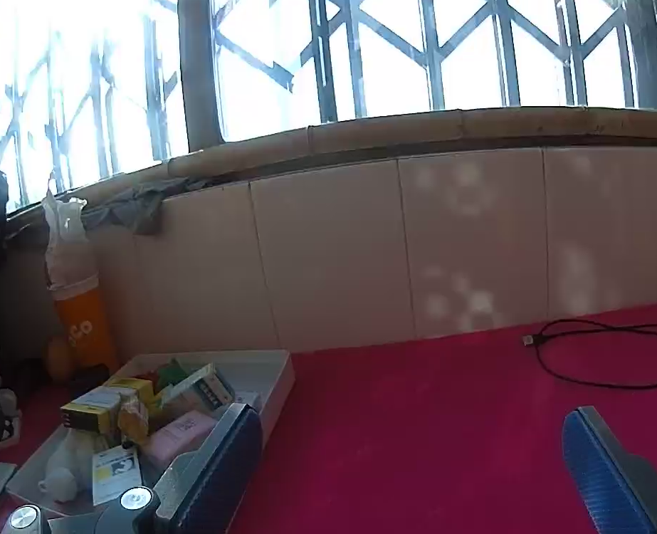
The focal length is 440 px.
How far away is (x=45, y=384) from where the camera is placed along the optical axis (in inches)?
24.97

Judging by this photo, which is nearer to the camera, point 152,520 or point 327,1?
point 152,520

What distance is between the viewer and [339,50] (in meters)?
0.710

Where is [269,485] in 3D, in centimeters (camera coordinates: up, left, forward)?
(-19.7, 6.1, 36.5)

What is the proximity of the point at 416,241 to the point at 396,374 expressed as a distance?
17.8cm

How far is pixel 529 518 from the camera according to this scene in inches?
10.26

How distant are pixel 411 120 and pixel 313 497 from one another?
480mm

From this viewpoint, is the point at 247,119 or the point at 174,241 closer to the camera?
the point at 174,241

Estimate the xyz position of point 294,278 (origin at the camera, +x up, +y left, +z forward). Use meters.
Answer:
(-0.016, 0.047, 0.607)

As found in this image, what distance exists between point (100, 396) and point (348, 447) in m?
0.271

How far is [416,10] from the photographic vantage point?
708mm

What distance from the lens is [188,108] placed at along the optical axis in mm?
695

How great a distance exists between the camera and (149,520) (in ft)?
0.230

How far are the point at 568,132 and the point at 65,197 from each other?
0.807 meters

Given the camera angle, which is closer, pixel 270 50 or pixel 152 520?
pixel 152 520

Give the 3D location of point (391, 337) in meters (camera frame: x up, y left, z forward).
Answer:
(-0.099, -0.089, 0.611)

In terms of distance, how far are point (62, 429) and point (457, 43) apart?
0.854 metres

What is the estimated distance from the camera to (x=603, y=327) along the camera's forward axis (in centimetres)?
51.6

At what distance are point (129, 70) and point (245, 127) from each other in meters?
0.302

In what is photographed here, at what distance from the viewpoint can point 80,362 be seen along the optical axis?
58.9 cm

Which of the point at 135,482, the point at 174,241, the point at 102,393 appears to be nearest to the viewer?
the point at 135,482

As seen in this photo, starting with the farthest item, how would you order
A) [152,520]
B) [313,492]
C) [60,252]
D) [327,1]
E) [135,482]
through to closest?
[327,1], [60,252], [313,492], [135,482], [152,520]

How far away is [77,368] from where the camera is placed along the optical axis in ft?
1.943
